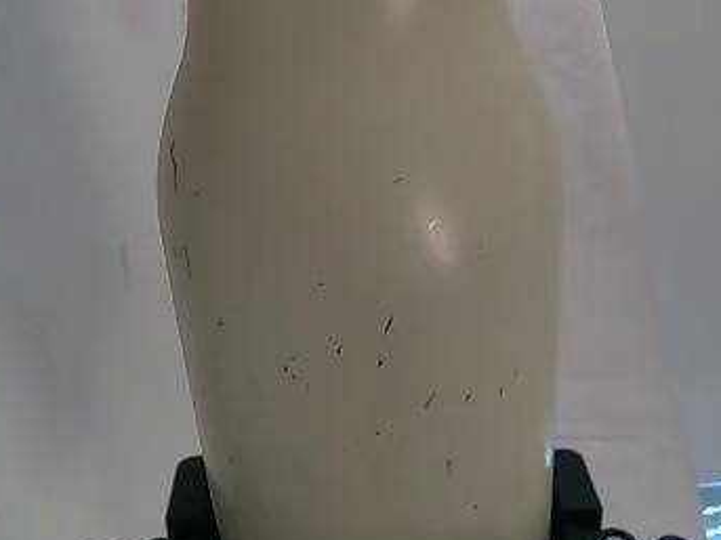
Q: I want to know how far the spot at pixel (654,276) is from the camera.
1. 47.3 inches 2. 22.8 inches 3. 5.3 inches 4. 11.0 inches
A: 2
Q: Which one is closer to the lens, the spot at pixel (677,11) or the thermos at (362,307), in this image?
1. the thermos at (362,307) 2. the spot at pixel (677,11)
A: 1
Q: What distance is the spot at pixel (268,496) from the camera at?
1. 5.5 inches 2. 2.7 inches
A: 1
